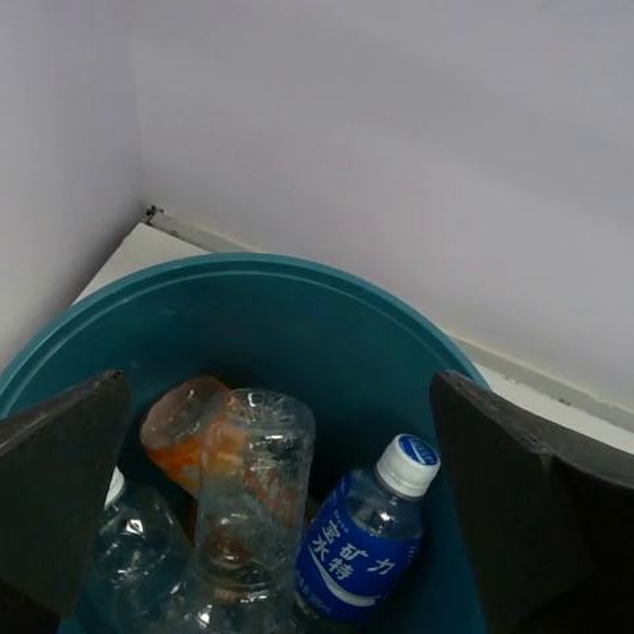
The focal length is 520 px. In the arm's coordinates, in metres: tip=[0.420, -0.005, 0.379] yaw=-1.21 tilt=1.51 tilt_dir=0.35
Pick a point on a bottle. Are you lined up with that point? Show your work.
Bottle: pixel (361, 544)
Spot straight below the gripper: (234, 518)
Offset right in the image ≈ 0.072 m
Offset up in the image ≈ -0.007 m
Image right, in the arm's axes = (cos(yaw), sin(yaw)) = (cos(-1.21), sin(-1.21)) = (0.353, -0.936)
Image up, in the arm's axes = (-sin(yaw), cos(yaw)) = (0.936, 0.353)
Move = offset right × image right + offset up × image up = 0.072 × (0.353, -0.936) + (-0.007) × (0.936, 0.353) = (0.019, -0.070) m
New position = tip + move = (0.420, -0.005) + (0.019, -0.070) = (0.439, -0.075) m
Distance to move = √(0.019² + (-0.070)²) = 0.073 m
Lined up (within 0.02 m)? 0.073 ≥ 0.02, so no
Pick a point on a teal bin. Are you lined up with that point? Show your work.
Teal bin: pixel (299, 329)
Spot straight below the gripper: (234, 518)
Offset right in the image ≈ 0.029 m
Offset up in the image ≈ 0.106 m
Image right, in the arm's axes = (cos(yaw), sin(yaw)) = (cos(-1.21), sin(-1.21)) = (0.353, -0.936)
Image up, in the arm's axes = (-sin(yaw), cos(yaw)) = (0.936, 0.353)
Move = offset right × image right + offset up × image up = 0.029 × (0.353, -0.936) + 0.106 × (0.936, 0.353) = (0.109, 0.010) m
New position = tip + move = (0.420, -0.005) + (0.109, 0.010) = (0.529, 0.005) m
Distance to move = √(0.109² + 0.010²) = 0.109 m
Lined up (within 0.02 m)? 0.109 ≥ 0.02, so no
